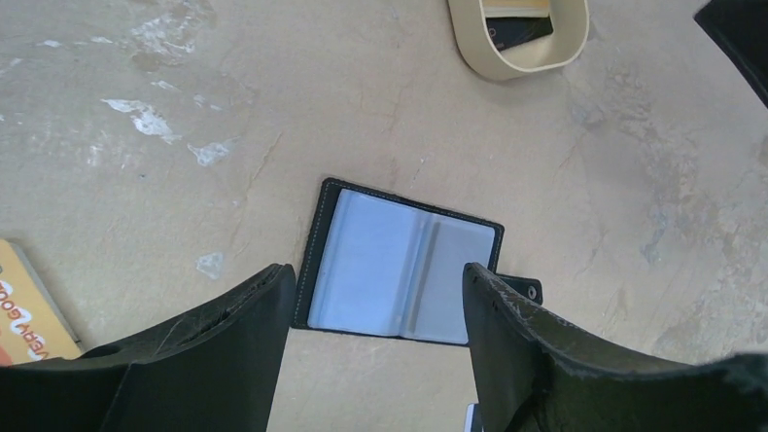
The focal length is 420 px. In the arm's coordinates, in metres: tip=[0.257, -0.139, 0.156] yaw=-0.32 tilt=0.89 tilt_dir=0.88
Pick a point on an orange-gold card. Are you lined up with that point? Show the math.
Orange-gold card: pixel (24, 330)
Going straight down, the gripper lands at: (297, 235)
Error right in the image ≈ -0.143 m
Error up in the image ≈ -0.043 m
Image right, in the arm's axes = (cos(yaw), sin(yaw)) = (cos(-0.32), sin(-0.32)) = (0.949, -0.315)
Image up, in the arm's axes = (-sin(yaw), cos(yaw)) = (0.315, 0.949)
Move = error right × image right + error up × image up = -0.143 × (0.949, -0.315) + (-0.043) × (0.315, 0.949) = (-0.149, 0.004) m
Target = tip + move = (0.257, -0.139) + (-0.149, 0.004) = (0.108, -0.135) m
Distance to move = √((-0.149)² + 0.004²) = 0.149 m
Lined up (within 0.02 m)? 0.149 ≥ 0.02, so no
